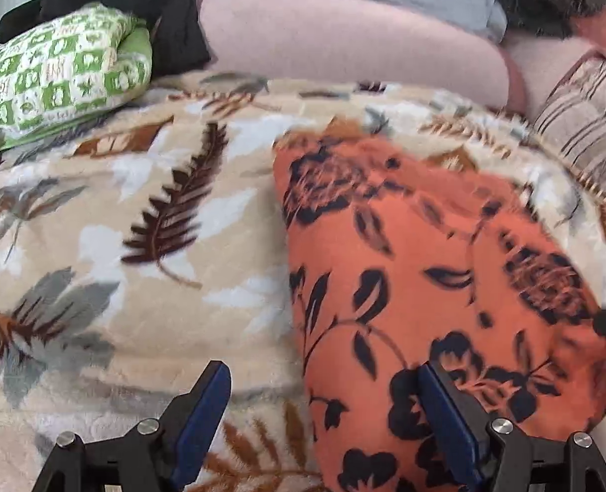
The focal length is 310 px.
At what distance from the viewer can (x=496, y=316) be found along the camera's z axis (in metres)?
0.142

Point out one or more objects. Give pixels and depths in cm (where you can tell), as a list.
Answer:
- leaf-print blanket [72, 241]: 21.1 cm
- green checked pillow [39, 87]
- orange floral garment [422, 291]: 14.2 cm

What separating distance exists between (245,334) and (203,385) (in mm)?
84

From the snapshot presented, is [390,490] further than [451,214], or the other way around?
[451,214]

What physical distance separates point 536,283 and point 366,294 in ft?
0.421

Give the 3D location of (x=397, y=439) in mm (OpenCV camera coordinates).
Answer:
(33, 68, 89)

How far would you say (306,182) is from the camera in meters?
0.199

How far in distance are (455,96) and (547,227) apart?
0.340 metres

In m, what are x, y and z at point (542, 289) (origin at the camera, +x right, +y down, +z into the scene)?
(0.158, 0.023, 0.155)

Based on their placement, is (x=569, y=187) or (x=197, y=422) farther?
(x=569, y=187)

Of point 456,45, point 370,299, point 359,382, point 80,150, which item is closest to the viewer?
point 359,382

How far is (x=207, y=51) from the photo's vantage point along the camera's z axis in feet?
1.326

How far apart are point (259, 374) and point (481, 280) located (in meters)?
0.137

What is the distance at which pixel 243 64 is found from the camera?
1.422 ft

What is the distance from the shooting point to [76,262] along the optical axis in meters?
0.196

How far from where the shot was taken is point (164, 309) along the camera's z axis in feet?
0.589

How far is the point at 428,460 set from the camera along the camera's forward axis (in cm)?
8.1

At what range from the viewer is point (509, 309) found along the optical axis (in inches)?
5.74
